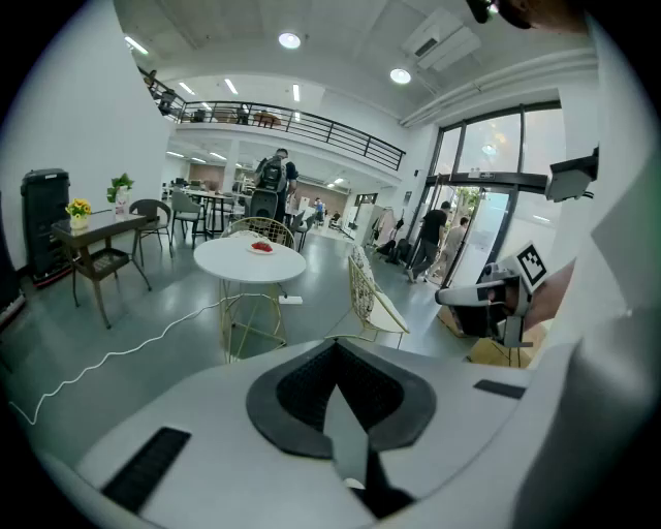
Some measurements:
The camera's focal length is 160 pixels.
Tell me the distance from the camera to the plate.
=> 0.71m
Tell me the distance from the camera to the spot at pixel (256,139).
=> 3.56m
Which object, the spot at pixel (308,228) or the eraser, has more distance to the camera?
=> I don't see an eraser.
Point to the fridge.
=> I'd need a view that shows the fridge, and this one doesn't.
